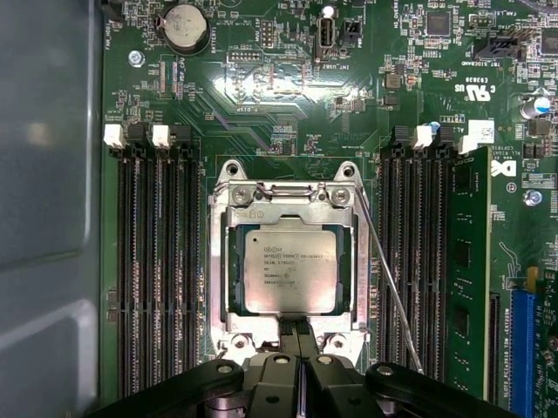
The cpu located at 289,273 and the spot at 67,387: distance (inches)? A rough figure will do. ~4 inches
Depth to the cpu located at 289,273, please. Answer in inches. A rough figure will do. ~6 inches
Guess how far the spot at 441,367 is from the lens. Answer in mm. ~169 millimeters
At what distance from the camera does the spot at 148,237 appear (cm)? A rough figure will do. ~17 centimeters
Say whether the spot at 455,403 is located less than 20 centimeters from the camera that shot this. yes
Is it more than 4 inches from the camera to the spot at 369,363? yes
